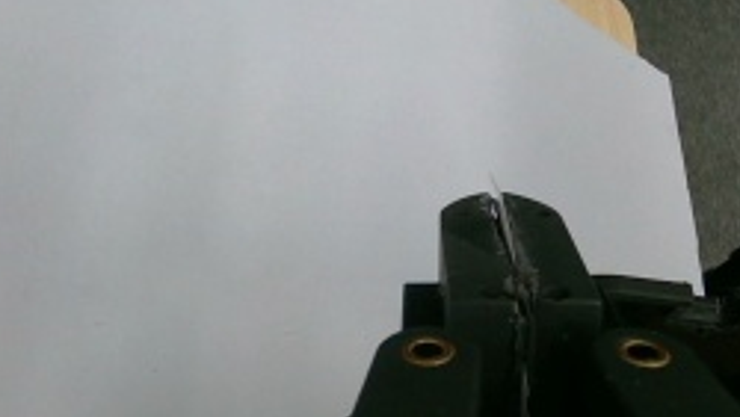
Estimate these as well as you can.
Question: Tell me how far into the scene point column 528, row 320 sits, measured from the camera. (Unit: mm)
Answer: 83 mm

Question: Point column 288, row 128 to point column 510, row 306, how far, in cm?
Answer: 22.4 cm

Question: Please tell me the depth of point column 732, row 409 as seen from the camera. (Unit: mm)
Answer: 58 mm

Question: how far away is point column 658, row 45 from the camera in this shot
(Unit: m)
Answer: 1.124 m

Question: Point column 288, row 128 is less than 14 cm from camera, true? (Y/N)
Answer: N

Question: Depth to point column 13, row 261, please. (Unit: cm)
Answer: 26.8 cm

